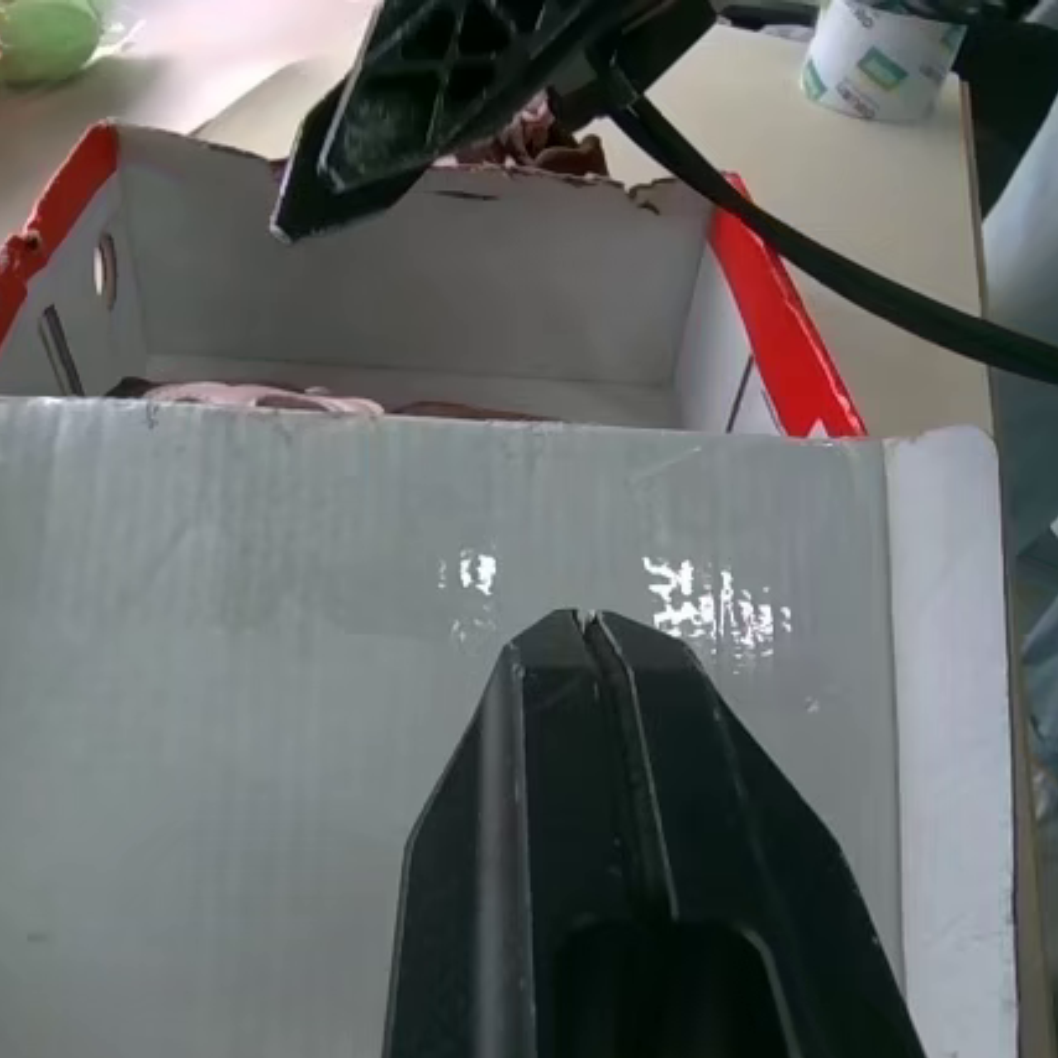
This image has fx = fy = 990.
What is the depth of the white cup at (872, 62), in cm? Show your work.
Physical span: about 7.5 cm
Opposite edges: (809, 47), (942, 80)
Span in the image = sqrt((942 - 809)^2 + (80 - 47)^2) = 137 px
Distance from the camera = focal length * physical span / span in the image = 990 * 7.5 / 137 = 54.2 cm
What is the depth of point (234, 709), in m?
0.122
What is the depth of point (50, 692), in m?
0.122
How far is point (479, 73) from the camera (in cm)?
16.1
